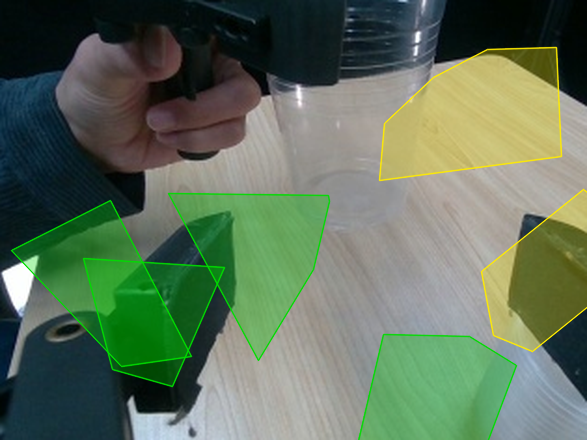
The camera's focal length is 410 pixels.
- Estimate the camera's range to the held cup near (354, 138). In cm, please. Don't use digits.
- Fifteen centimetres.
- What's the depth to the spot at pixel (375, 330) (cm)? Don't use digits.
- Twenty-seven centimetres.
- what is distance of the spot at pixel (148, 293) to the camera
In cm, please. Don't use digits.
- Seven centimetres.
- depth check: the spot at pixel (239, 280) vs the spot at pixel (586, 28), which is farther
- The spot at pixel (586, 28).
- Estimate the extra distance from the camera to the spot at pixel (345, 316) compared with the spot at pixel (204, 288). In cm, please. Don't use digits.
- Twenty centimetres.
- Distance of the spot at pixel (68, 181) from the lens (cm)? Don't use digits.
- Twenty-five centimetres.
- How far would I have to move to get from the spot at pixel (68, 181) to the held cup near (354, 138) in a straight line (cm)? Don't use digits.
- Nineteen centimetres.
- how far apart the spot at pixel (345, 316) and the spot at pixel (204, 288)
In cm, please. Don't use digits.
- Twenty-two centimetres.
